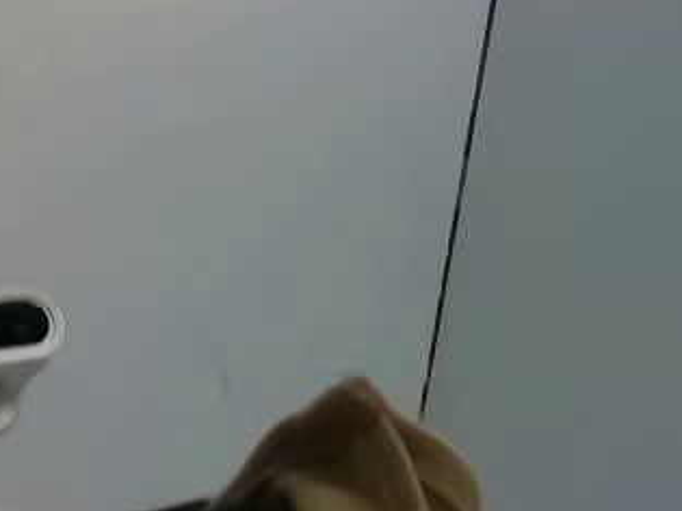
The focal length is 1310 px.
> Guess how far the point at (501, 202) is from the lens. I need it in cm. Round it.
101 centimeters
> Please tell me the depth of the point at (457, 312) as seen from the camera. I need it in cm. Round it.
102 centimeters
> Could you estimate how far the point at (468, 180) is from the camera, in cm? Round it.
106 centimeters
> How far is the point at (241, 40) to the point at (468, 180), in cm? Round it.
22 centimeters
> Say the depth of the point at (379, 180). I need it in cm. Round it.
102 centimeters
